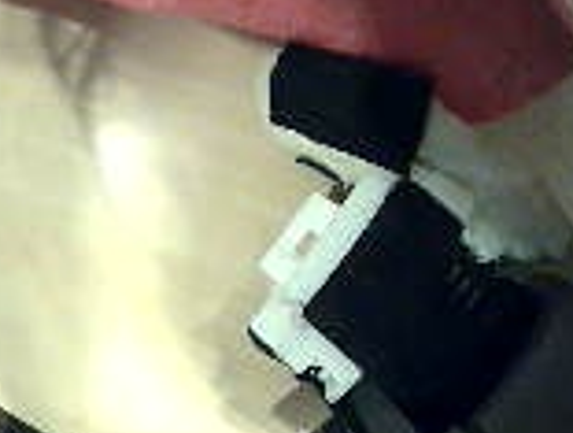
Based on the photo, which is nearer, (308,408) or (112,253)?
(112,253)

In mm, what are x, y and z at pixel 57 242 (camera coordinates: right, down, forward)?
(-65, 5, 62)

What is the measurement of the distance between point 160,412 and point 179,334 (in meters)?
0.048

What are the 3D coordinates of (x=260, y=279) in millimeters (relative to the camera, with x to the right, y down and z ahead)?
(-6, 16, 70)

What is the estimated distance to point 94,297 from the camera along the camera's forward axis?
68mm

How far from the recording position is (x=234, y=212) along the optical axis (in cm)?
6.5

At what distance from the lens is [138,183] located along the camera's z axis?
60 millimetres

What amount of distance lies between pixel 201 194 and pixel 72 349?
81mm

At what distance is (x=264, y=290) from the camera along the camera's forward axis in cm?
7.1

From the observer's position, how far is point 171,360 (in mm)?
77

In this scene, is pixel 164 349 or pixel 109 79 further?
pixel 164 349

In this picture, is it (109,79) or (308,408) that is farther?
(308,408)

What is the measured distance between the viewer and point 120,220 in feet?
0.205

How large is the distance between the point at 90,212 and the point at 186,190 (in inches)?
1.10

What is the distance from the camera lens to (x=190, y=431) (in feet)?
0.296

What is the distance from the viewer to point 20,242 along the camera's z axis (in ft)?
0.198

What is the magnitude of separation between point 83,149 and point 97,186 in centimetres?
1.0

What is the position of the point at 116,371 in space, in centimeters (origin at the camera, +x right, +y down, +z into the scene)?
(-6.0, 5.7, 7.8)

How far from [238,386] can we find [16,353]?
106mm

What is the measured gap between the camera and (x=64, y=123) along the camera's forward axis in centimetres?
5.4
